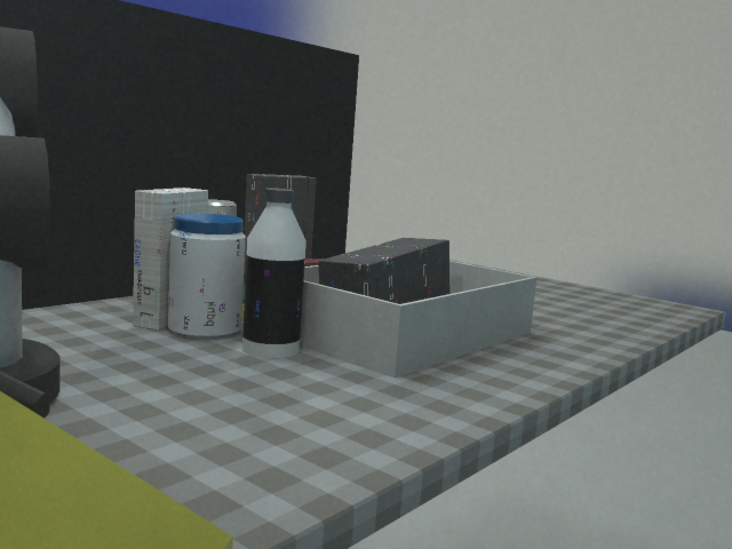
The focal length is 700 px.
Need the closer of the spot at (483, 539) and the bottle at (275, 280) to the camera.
The bottle at (275, 280) is nearer the lens.
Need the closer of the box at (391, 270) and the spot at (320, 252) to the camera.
The box at (391, 270) is nearer the lens.
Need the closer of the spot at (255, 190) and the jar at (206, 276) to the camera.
The jar at (206, 276) is nearer the lens.
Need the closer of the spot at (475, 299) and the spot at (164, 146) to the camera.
The spot at (475, 299) is nearer the lens.
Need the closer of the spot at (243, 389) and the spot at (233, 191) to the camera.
The spot at (243, 389) is nearer the lens.
